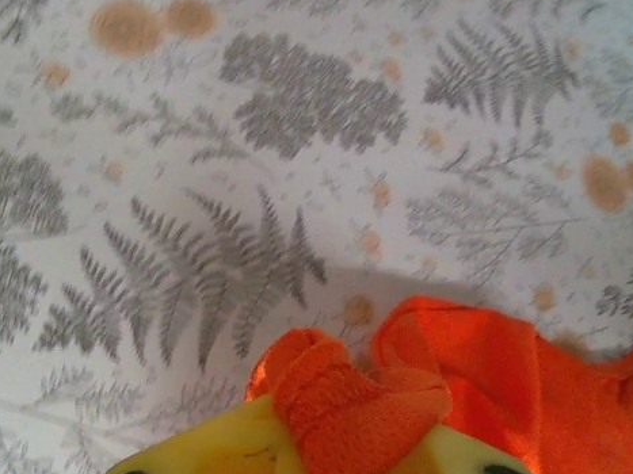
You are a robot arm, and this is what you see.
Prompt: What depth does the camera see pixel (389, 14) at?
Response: 388 millimetres

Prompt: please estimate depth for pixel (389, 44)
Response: 380 millimetres

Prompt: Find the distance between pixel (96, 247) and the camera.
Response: 276 millimetres

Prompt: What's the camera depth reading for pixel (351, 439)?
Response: 72 millimetres

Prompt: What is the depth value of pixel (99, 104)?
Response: 296 millimetres

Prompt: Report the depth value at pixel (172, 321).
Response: 279 millimetres

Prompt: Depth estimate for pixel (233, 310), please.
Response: 292 millimetres

